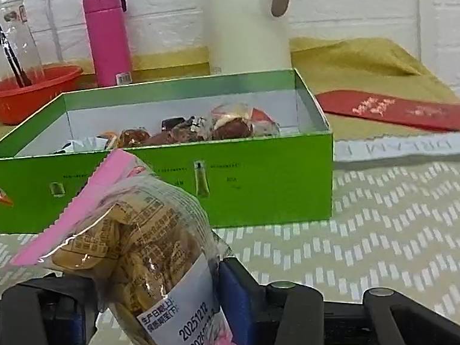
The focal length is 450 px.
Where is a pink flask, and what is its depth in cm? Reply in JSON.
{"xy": [103, 3], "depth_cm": 69.6}
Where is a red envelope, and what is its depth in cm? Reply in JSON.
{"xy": [353, 103], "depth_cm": 55.2}
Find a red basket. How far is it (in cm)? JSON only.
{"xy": [12, 103], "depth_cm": 68.5}
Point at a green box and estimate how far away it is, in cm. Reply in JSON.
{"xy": [246, 182], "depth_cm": 31.2}
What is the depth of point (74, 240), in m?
0.12
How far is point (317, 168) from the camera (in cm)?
30.1
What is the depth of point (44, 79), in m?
0.74
